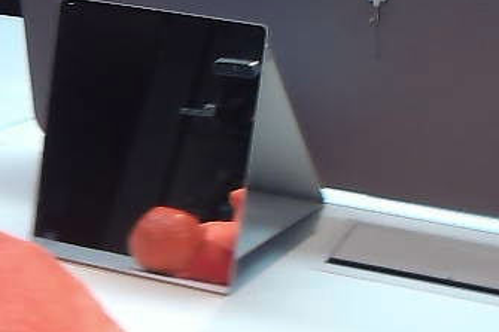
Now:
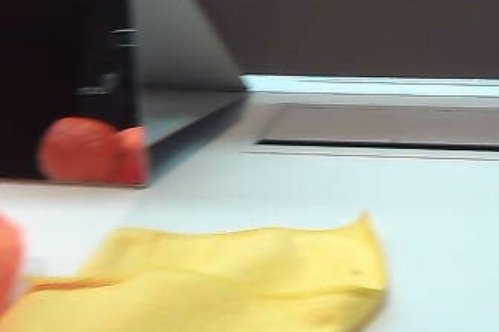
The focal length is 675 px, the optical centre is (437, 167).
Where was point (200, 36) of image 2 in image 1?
[293, 158]
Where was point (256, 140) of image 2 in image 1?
[327, 258]
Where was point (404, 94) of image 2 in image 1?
[462, 227]
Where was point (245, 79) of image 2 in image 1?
[323, 192]
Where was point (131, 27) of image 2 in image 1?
[242, 156]
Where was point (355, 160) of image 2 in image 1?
[412, 293]
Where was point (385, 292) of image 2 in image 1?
out of view
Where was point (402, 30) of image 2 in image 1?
[469, 171]
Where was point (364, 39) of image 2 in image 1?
[433, 173]
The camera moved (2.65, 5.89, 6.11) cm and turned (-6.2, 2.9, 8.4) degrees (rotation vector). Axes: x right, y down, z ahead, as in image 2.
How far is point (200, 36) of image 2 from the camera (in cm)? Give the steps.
Match in image 1: (293, 158)
Lens distortion: small
Corrected for the turn = (293, 158) rotated by (6.2, -2.9, -8.4) degrees = (251, 108)
Disparity in y = 108 − 36 = 72 px
Pixels from centre = 108 − 167 = -59 px
Depth = (focal length × move down − pixels from centre × move ahead) ÷ disparity = (675 × 5.89 − (-59) × 6.11) ÷ 72 = (3975.75 − (-360.49)) ÷ 72 = 4336.24 ÷ 72 = 60.2 cm
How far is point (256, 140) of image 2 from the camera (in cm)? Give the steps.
Match in image 1: (327, 258)
Lens distortion: small
Corrected for the turn = (327, 258) rotated by (6.2, -2.9, -8.4) degrees = (302, 203)
Disparity in y = 203 − 140 = 63 px
Pixels from centre = 203 − 167 = 36 px
Depth = (focal length × move down − pixels from centre × move ahead) ÷ disparity = (675 × 5.89 − 36 × 6.11) ÷ 63 = (3975.75 − 219.96) ÷ 63 = 3755.79 ÷ 63 = 59.6 cm
